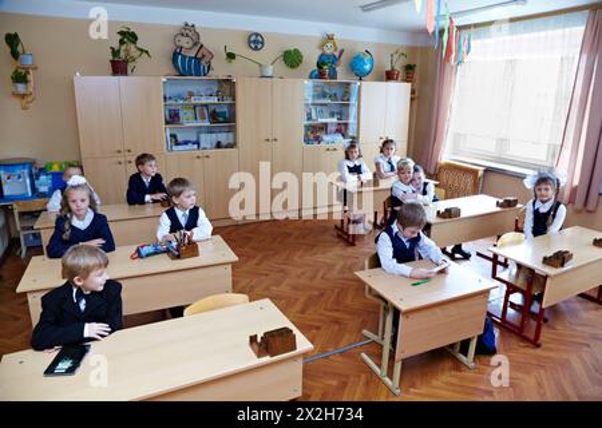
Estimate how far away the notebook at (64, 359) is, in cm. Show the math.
Opposite edges: (44, 375), (89, 345)
True size ≈ 22.7 cm
Size in the image = √((89 - 44)² + (375 - 345)²) = 54 px
Focal length ≈ 430 px
Depth = focal length · true size / size in the image = 430 · 22.7 / 54 = 180.8 cm
